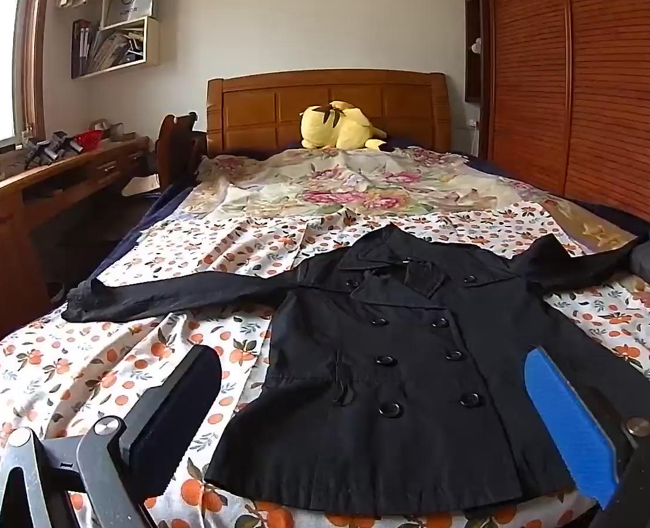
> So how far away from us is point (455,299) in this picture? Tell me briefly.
The camera sees point (455,299) at a depth of 22.0 in.
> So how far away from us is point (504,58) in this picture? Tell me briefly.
The camera sees point (504,58) at a depth of 55.5 in.
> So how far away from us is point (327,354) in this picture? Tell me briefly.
The camera sees point (327,354) at a depth of 17.7 in.
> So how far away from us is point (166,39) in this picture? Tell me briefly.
The camera sees point (166,39) at a depth of 66.7 in.
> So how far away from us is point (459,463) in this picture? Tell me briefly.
The camera sees point (459,463) at a depth of 10.7 in.
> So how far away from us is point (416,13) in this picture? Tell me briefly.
The camera sees point (416,13) at a depth of 68.6 in.
